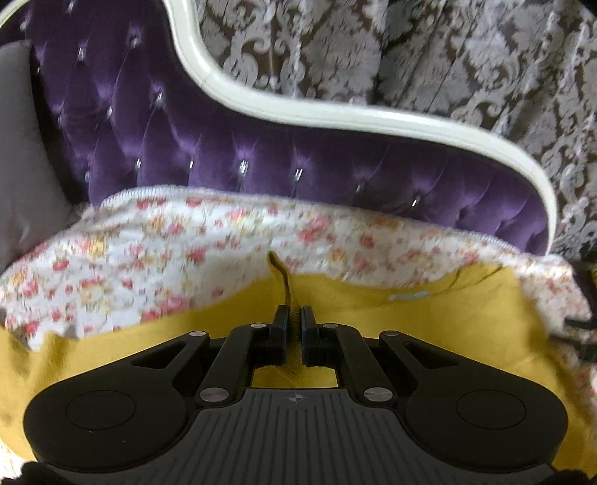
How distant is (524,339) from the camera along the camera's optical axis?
0.823 feet

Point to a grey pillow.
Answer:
[19,149]

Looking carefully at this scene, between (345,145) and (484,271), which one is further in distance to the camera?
(345,145)

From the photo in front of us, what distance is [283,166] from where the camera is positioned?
1.438ft

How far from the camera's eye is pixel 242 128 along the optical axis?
0.42 meters

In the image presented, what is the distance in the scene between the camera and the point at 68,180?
1.224 ft

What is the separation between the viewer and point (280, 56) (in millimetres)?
392

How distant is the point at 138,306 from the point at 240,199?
0.23 m

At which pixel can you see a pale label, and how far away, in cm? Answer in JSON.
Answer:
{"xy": [409, 296], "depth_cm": 30.5}

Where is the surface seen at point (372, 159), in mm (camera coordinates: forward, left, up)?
(412, -124, 141)

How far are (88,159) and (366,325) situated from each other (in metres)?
0.52

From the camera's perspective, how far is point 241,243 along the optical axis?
0.35 m

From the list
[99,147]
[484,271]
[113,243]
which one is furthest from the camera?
[99,147]

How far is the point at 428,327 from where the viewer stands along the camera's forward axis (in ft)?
0.88

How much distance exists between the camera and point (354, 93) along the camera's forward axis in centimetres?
40.7

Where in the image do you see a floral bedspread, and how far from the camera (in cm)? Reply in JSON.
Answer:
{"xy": [187, 239], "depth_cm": 34.6}

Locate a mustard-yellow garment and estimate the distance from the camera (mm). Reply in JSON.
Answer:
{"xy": [373, 317], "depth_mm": 269}

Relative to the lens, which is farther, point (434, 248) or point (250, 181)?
point (250, 181)

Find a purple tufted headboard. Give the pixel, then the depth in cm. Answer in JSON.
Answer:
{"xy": [261, 164], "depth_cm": 44.0}

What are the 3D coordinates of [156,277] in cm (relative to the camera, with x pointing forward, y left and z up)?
(28.2, 15.4, -3.2)

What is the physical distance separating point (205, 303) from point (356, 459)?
0.819ft

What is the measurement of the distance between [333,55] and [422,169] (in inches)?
9.39
